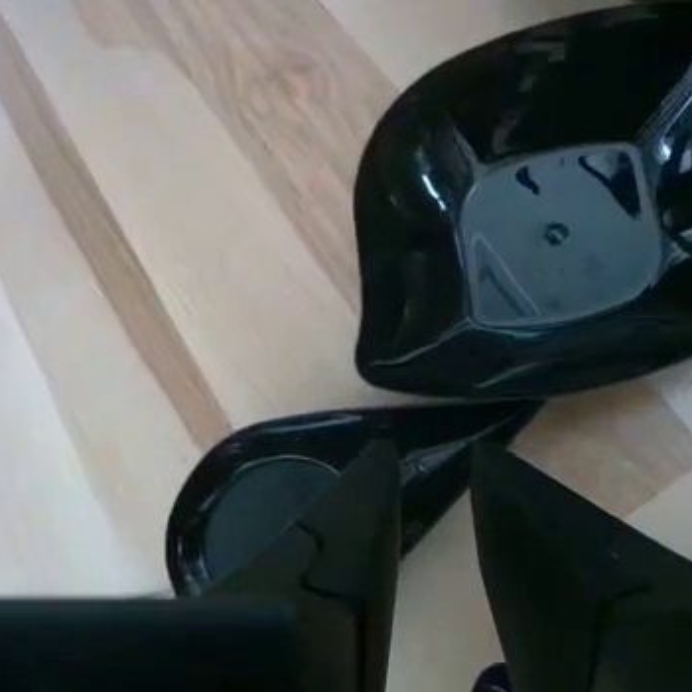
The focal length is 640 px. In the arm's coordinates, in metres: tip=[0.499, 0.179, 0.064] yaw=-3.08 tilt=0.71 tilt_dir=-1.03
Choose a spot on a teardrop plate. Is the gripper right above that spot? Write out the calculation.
Teardrop plate: pixel (259, 511)
Where the gripper would land: (464, 469)
Error right in the image ≈ -0.043 m
Error up in the image ≈ -0.008 m
Image right, in the arm's axes = (cos(yaw), sin(yaw)) = (cos(-3.08), sin(-3.08)) = (-0.998, -0.062)
Image up, in the arm's axes = (-sin(yaw), cos(yaw)) = (0.062, -0.998)
Move = error right × image right + error up × image up = -0.043 × (-0.998, -0.062) + (-0.008) × (0.062, -0.998) = (0.042, 0.011) m
Target = tip + move = (0.499, 0.179) + (0.042, 0.011) = (0.541, 0.190) m
Distance to move = √(0.042² + 0.011²) = 0.043 m
Lined up (within 0.02 m)? 0.043 ≥ 0.02, so no
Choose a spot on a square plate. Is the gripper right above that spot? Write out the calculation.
Square plate: pixel (572, 209)
Where the gripper would land: (464, 469)
Error right in the image ≈ 0.023 m
Error up in the image ≈ 0.054 m
Image right, in the arm's axes = (cos(yaw), sin(yaw)) = (cos(-3.08), sin(-3.08)) = (-0.998, -0.062)
Image up, in the arm's axes = (-sin(yaw), cos(yaw)) = (0.062, -0.998)
Move = error right × image right + error up × image up = 0.023 × (-0.998, -0.062) + 0.054 × (0.062, -0.998) = (-0.020, -0.055) m
Target = tip + move = (0.499, 0.179) + (-0.020, -0.055) = (0.479, 0.124) m
Distance to move = √((-0.020)² + (-0.055)²) = 0.059 m
Lined up (within 0.02 m)? 0.059 ≥ 0.02, so no
